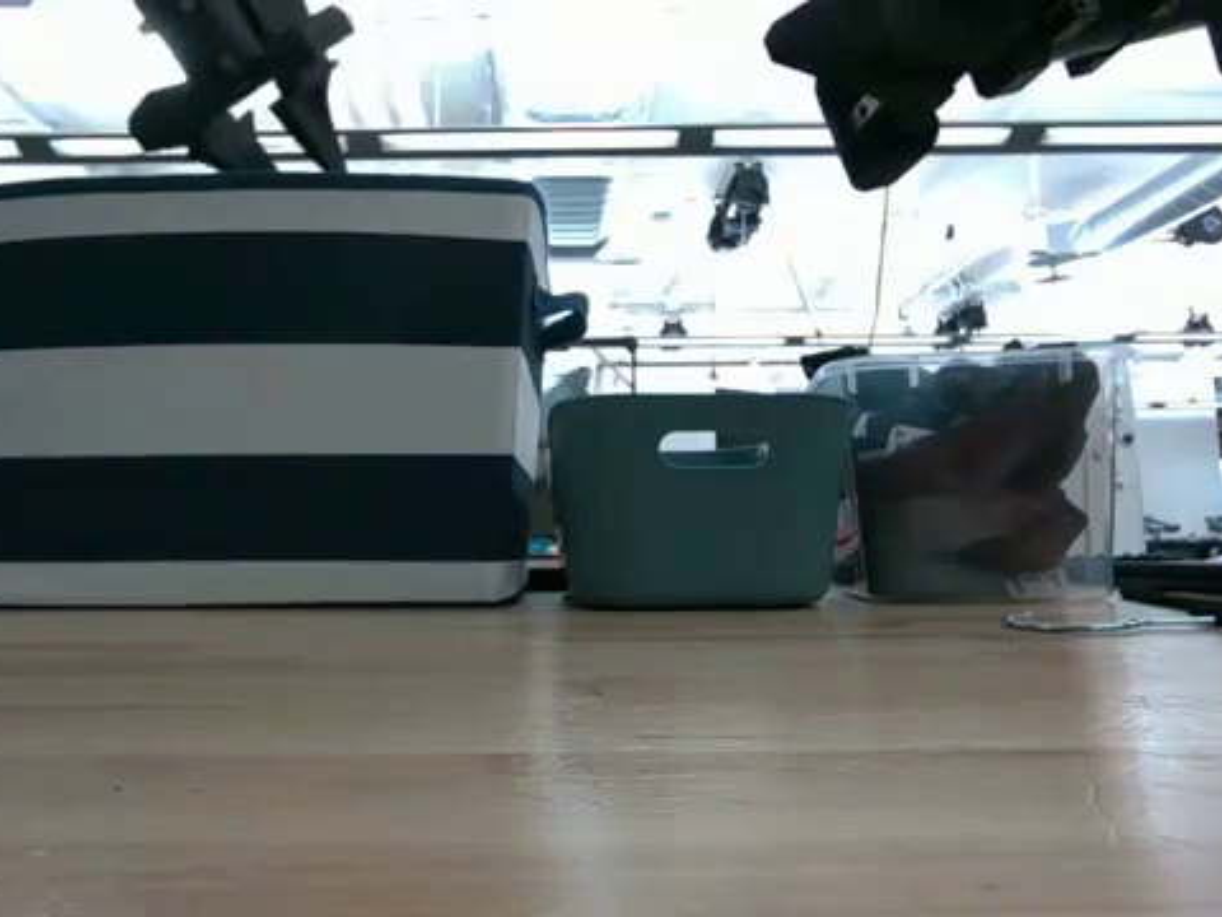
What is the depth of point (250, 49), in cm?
54.3
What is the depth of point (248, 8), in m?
0.549
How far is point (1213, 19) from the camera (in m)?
0.322
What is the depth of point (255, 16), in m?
0.550
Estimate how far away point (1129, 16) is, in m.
0.298
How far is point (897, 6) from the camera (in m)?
0.279
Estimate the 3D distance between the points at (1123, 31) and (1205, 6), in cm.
3.5
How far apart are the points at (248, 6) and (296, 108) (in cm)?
7.9
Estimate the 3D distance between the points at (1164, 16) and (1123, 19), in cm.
2.2
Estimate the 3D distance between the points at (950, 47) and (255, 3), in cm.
45.7
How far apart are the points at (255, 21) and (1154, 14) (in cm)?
50.3
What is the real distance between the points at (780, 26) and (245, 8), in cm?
41.6
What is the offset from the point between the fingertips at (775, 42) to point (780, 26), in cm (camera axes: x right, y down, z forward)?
0.0, -0.3, -0.5
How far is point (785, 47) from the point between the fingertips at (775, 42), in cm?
0.7
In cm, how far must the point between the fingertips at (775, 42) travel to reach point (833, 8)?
2.1
